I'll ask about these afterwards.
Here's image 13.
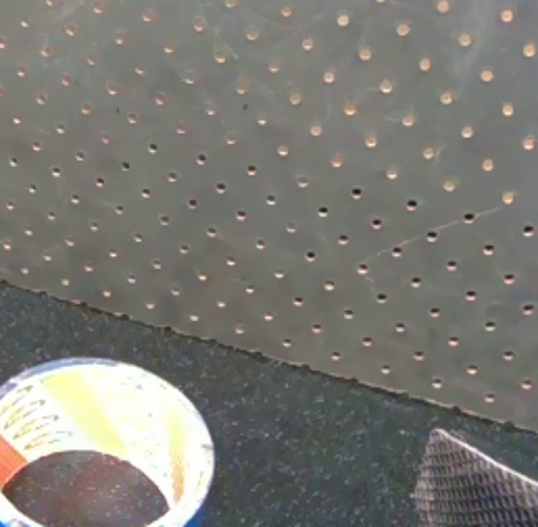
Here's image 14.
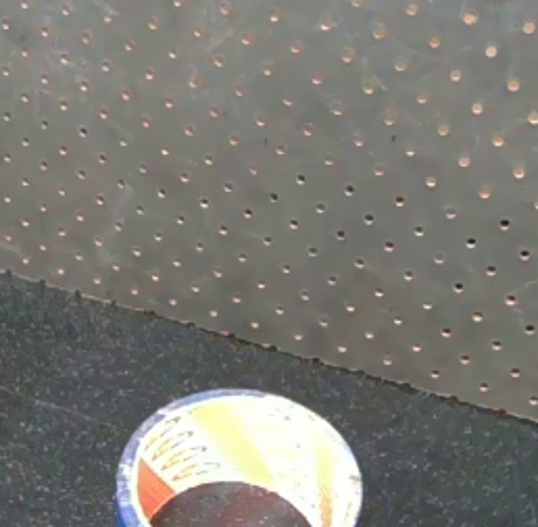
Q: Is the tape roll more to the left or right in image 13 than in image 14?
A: left
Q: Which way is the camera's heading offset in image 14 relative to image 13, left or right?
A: left
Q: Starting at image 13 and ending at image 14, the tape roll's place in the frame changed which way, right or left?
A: right
